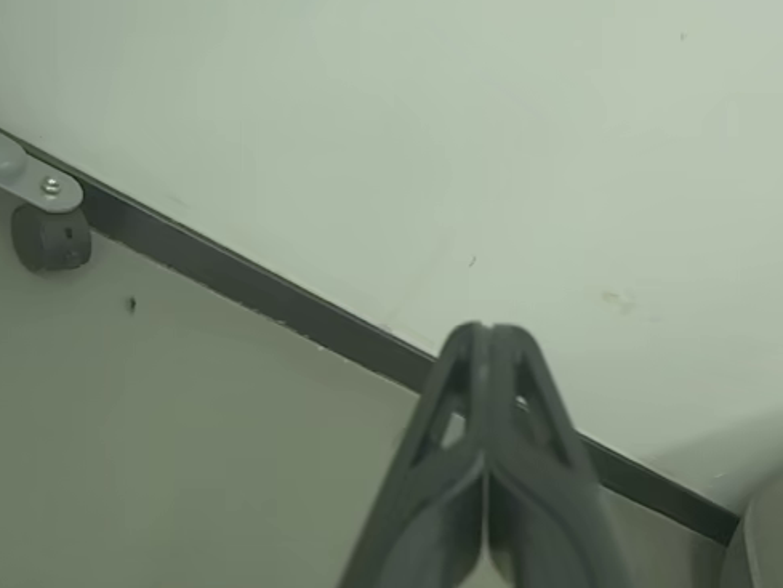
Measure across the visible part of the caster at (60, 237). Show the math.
Physical span ≈ 6.5 cm
Endpoints: (12, 237), (90, 237)
Span in the image = 90 − 12 = 78 px
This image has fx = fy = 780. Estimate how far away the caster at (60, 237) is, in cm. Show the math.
Depth = focal length × physical span ÷ span in the image = 780 × 6.5 ÷ 78 = 65.0 cm
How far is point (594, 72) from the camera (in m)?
0.575
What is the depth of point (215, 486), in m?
0.625
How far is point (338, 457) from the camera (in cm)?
71.2
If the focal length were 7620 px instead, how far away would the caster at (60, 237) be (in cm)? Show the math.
Depth = focal length × physical span ÷ span in the image = 7620 × 6.5 ÷ 78 = 635.0 cm
